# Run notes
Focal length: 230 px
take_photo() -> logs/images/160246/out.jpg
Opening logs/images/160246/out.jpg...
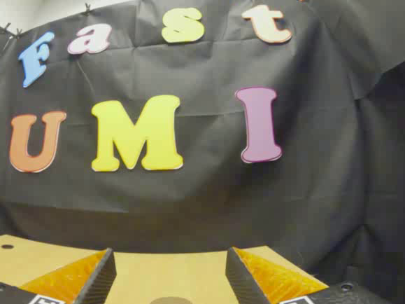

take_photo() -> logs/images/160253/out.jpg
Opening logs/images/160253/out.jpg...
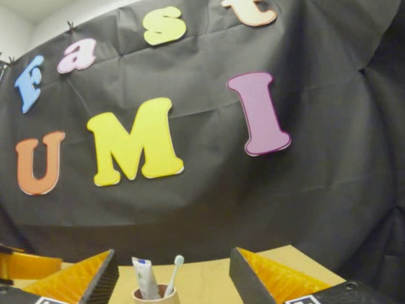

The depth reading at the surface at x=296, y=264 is 48.7 centimetres.
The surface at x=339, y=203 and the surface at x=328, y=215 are 5.0 centimetres apart.
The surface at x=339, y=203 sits 58.0 centimetres from the camera.
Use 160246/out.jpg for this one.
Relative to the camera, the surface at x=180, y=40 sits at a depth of 94.6 centimetres.
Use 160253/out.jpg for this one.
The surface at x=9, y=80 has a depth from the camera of 111.4 centimetres.
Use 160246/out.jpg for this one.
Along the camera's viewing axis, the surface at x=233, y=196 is 75.4 centimetres out.
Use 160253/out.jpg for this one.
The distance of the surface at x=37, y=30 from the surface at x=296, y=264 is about 350.5 centimetres.
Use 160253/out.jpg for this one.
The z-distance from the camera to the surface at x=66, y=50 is 103.4 centimetres.
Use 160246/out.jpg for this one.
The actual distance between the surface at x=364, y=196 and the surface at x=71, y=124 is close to 124.6 centimetres.
